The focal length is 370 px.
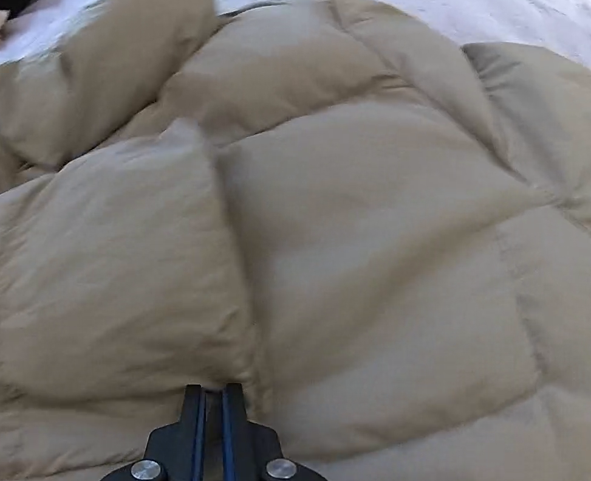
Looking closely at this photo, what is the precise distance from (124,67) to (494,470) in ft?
0.810

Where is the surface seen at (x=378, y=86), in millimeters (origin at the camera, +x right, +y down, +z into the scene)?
(42, -74, 167)

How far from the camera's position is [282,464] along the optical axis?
0.239ft

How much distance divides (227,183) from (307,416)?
0.322 ft

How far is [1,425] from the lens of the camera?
0.096 m

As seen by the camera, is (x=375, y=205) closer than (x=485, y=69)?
Yes

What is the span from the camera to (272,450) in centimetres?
8.0

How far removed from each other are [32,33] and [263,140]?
1.582ft

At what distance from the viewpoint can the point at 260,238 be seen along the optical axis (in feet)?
0.465

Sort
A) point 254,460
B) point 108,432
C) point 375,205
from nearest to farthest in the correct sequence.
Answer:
point 254,460 < point 108,432 < point 375,205

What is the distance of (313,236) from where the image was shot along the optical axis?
138 millimetres

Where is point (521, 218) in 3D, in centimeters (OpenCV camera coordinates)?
(8.9, -1.2, 12.7)

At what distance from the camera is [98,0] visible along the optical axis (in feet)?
0.588

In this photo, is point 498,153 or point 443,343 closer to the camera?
point 443,343

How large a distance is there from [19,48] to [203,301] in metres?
0.510

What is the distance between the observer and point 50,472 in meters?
0.088

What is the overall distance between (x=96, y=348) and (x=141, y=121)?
130 mm

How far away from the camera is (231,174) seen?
6.21 inches

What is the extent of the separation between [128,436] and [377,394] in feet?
0.263

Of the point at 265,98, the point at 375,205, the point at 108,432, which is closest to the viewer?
the point at 108,432

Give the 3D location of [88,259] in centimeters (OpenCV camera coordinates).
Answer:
(-7.3, 0.5, 11.9)

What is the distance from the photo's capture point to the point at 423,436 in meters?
0.097

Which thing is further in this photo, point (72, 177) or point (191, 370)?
point (72, 177)
